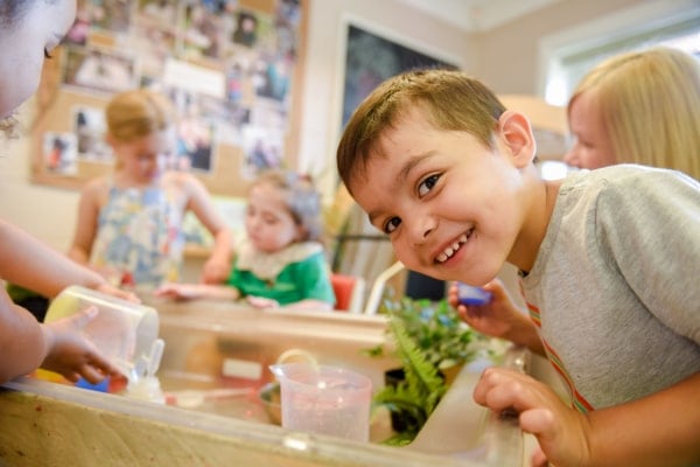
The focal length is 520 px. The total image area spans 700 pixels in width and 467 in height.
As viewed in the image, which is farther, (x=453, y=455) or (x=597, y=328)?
(x=597, y=328)

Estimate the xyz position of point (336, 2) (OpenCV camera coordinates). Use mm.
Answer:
(-82, -1401, 3160)

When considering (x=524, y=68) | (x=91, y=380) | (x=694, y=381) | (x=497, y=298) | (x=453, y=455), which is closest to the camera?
(x=453, y=455)

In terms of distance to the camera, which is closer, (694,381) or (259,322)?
(694,381)

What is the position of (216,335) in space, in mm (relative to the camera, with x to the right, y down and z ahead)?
(-260, 199, 1012)

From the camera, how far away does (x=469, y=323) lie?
935mm

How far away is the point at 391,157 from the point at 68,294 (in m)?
0.52

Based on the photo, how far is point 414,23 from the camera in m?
3.60

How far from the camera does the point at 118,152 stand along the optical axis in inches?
64.5

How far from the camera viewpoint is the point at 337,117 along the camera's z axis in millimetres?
3162

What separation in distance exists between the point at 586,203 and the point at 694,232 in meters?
0.12

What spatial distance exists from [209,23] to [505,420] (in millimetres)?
2655

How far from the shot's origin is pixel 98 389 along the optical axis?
2.39 ft

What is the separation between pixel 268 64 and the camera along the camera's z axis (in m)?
2.88

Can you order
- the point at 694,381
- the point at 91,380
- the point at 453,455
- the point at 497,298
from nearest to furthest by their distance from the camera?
the point at 453,455 → the point at 694,381 → the point at 91,380 → the point at 497,298

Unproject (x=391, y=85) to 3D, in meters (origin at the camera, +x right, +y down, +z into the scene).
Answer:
(0.05, -0.19, 0.68)

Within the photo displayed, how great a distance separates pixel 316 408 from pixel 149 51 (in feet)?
7.68

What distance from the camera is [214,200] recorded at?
2.70 m

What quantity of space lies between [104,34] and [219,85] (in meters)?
0.58

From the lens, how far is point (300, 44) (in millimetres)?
3000

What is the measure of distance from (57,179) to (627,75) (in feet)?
7.21

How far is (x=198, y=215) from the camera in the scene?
1.88 m

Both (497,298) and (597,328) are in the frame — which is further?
(497,298)
